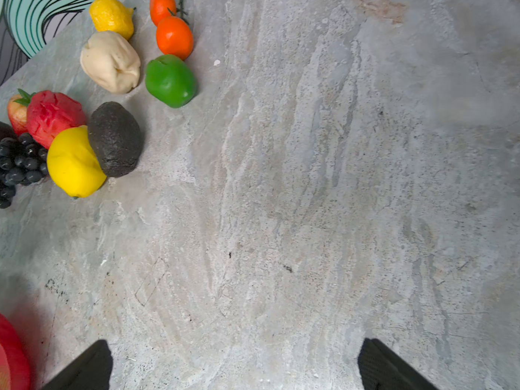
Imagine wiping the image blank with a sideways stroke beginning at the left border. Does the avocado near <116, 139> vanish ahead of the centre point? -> yes
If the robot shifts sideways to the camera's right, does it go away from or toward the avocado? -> away from
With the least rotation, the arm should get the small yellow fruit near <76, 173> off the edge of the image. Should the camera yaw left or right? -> right
